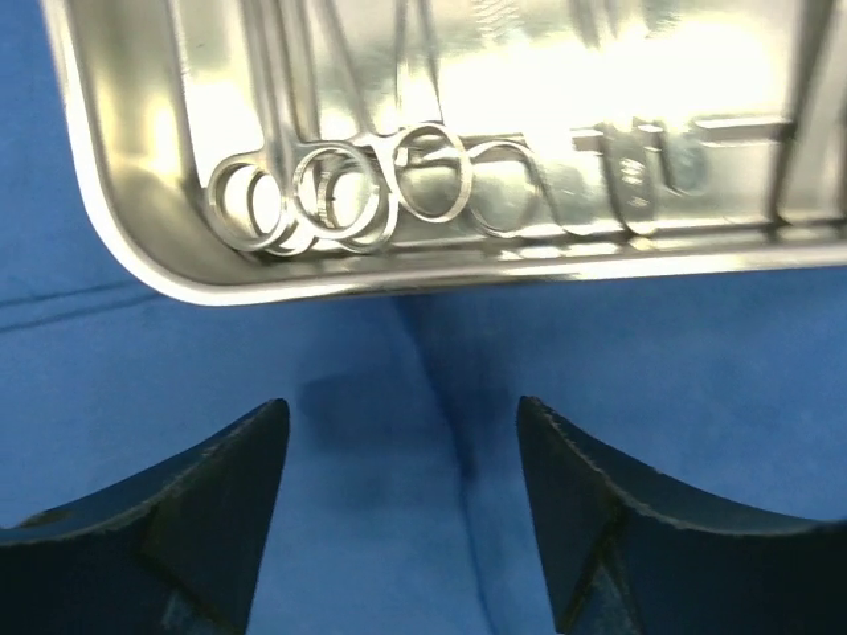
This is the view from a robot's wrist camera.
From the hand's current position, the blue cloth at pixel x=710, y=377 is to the right.
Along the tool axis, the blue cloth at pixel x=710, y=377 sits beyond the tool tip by 1.6 cm.
